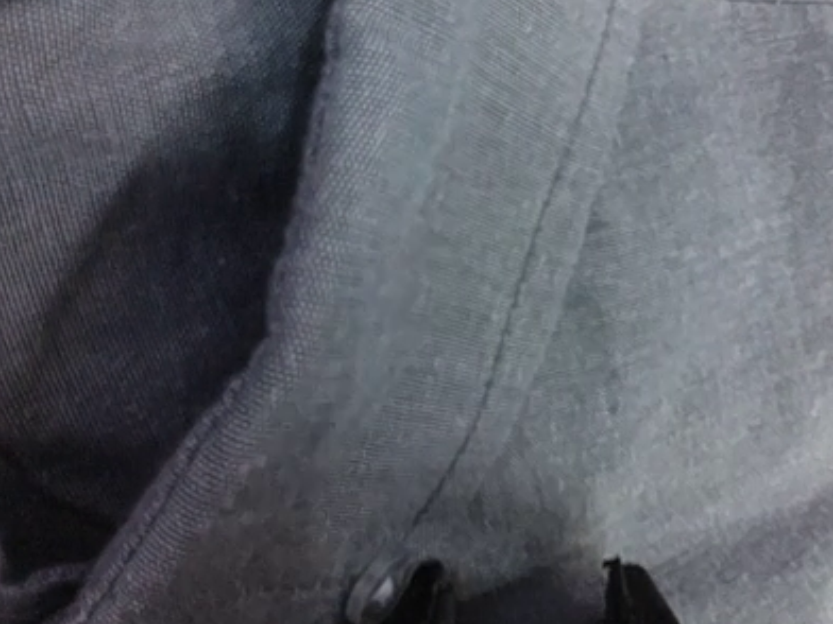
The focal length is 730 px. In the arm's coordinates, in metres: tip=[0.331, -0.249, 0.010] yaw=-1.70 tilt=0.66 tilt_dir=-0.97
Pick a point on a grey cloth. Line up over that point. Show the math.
Grey cloth: pixel (436, 192)
Going straight down, the gripper lands at: (528, 592)
Gap right in the image ~ -0.015 m
Gap up in the image ~ 0.055 m
Image right, in the arm's axes = (cos(yaw), sin(yaw)) = (cos(-1.70), sin(-1.70)) = (-0.129, -0.992)
Image up, in the arm's axes = (-sin(yaw), cos(yaw)) = (0.992, -0.129)
Move = gap right * image right + gap up * image up = -0.015 * (-0.129, -0.992) + 0.055 * (0.992, -0.129) = (0.056, 0.008) m
Target = tip + move = (0.331, -0.249) + (0.056, 0.008) = (0.387, -0.241) m
Length of the move = sqrt(0.056**2 + 0.008**2) = 0.057 m
Lined up before moving (within 0.02 m)? 0.057 >= 0.02, so no
